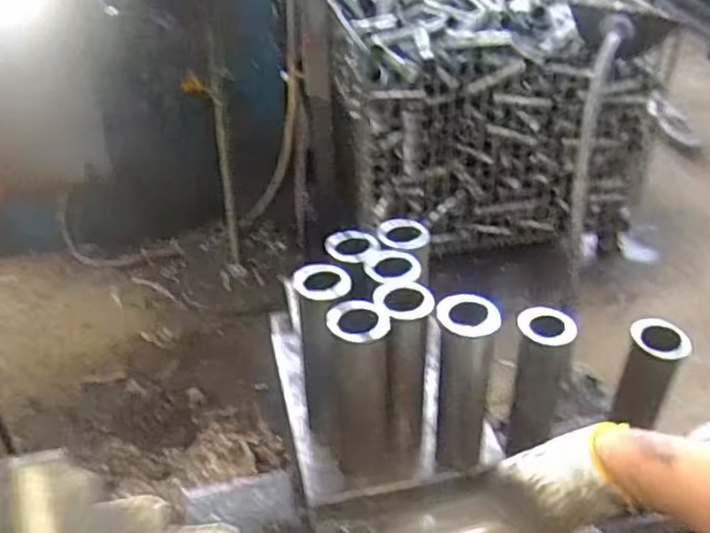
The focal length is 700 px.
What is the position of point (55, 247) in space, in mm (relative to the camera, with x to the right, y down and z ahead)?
(-1026, -65, 2401)

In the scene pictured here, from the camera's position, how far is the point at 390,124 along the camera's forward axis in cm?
199.2

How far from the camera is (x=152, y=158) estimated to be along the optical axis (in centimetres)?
230.7

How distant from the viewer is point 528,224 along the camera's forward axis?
2.181 meters

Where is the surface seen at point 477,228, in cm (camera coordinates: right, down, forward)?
(38.5, -11.8, 220.2)

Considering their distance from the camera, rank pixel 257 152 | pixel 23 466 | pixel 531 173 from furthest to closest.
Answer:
pixel 257 152 > pixel 531 173 > pixel 23 466

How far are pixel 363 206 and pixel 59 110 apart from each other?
1.043 meters

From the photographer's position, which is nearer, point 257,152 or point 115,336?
point 115,336

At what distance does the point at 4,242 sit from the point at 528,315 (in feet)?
7.257

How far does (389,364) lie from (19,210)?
2.144 meters

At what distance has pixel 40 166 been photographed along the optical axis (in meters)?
2.335

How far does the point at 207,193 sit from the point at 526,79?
1092mm

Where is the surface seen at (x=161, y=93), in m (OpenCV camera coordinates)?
(-0.612, -0.547, 2.217)

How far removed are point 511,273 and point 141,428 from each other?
1.229m

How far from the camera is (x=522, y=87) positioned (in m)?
1.934

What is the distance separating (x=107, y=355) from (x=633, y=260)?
67.45 inches

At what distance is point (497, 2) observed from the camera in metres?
2.030

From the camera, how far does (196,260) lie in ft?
7.665

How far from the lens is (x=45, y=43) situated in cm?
220.5

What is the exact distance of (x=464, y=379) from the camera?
0.562m

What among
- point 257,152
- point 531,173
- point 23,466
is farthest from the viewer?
point 257,152

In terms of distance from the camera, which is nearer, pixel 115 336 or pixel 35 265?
pixel 115 336
